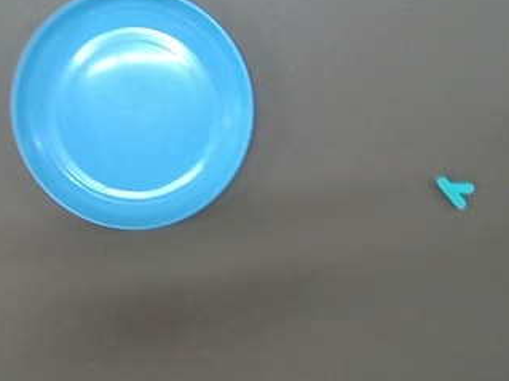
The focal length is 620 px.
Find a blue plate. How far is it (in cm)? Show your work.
Pixel: (133, 90)
Endpoints: (11, 108), (252, 108)
Size in the image = 252 - 11 = 241 px
Real size ≈ 19.7 cm
Depth = focal length · real size / size in the image = 620 · 19.7 / 241 = 50.7 cm
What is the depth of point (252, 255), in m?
0.551
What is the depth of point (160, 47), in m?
0.512
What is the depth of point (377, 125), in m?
0.529
